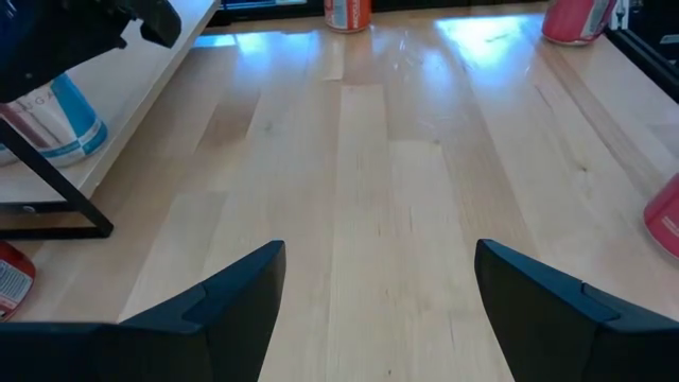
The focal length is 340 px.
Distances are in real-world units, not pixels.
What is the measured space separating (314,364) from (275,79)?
32.8 cm

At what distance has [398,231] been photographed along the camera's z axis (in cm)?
25.8

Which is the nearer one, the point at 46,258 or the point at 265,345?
the point at 265,345

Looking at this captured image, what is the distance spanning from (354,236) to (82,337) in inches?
8.96

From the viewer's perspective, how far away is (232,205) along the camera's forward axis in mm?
289

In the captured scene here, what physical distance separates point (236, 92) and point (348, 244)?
0.251 meters

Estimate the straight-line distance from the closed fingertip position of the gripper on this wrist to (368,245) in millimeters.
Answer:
145

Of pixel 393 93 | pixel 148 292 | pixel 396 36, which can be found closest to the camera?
pixel 148 292

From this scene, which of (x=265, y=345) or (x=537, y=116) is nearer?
(x=265, y=345)

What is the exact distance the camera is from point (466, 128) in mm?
330

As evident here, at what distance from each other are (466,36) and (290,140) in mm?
288

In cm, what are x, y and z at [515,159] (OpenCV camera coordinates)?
(15.0, -3.0, 29.8)

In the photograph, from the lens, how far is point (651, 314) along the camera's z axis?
0.061m

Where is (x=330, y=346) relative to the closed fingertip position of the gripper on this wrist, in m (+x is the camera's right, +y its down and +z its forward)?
(-0.017, 0.073, 0.099)

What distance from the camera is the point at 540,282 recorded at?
73 mm

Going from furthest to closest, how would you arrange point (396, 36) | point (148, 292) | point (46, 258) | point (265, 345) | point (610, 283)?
point (396, 36), point (46, 258), point (148, 292), point (610, 283), point (265, 345)

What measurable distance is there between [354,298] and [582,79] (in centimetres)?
35.0

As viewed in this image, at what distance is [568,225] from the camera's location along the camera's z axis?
25.0cm

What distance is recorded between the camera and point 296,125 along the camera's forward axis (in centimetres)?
35.3

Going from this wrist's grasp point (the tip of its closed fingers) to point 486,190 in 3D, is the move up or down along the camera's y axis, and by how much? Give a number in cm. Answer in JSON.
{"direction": "up", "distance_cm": 2.2}

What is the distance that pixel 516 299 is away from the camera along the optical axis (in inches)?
3.19

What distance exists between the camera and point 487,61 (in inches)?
16.08

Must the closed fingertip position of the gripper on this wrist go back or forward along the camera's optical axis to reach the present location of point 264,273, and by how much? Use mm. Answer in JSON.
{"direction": "back", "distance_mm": 25}

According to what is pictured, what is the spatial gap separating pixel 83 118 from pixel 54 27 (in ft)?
0.244

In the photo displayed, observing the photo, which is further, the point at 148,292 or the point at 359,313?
the point at 148,292

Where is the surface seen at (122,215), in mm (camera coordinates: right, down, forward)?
(-187, 18, 290)

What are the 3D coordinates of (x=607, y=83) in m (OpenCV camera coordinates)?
(0.282, -0.119, 0.362)
